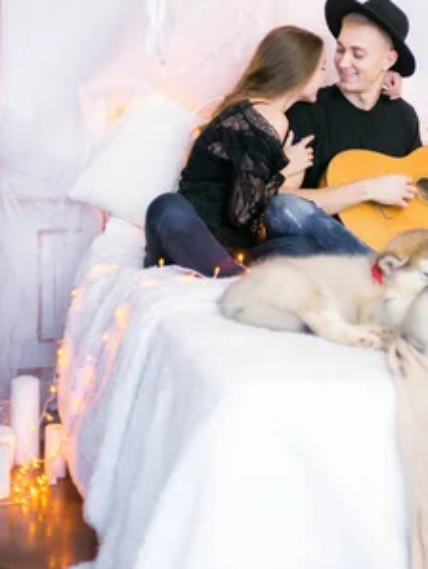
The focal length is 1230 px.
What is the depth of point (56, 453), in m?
3.30
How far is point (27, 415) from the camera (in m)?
3.36
